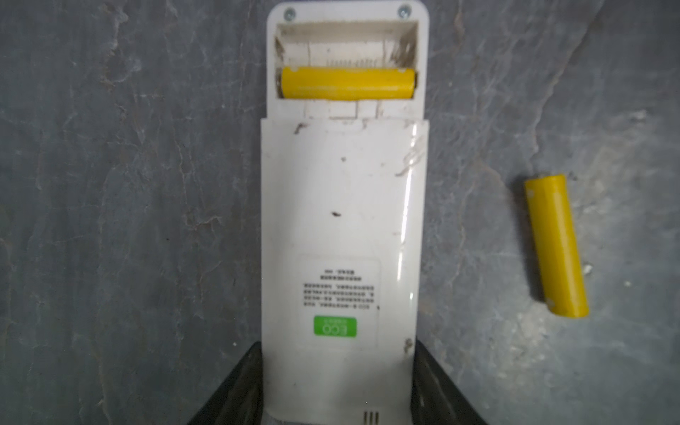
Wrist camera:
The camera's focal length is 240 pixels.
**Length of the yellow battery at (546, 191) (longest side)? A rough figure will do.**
4 cm

